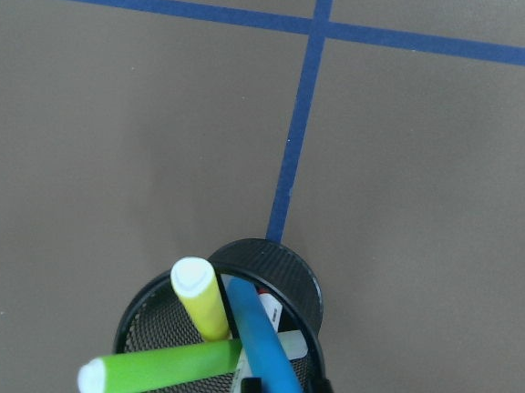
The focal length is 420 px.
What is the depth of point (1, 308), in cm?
30.4
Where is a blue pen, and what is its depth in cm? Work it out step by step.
Location: (270, 365)
Opposite edges: (243, 346), (274, 331)
Size in the image = sqrt((274 - 243)^2 + (346 - 331)^2) = 34 px
Real size: about 1.4 cm
Distance = focal length * real size / size in the image = 420 * 1.4 / 34 = 17.3 cm
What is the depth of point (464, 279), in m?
0.243
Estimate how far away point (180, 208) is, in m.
0.277
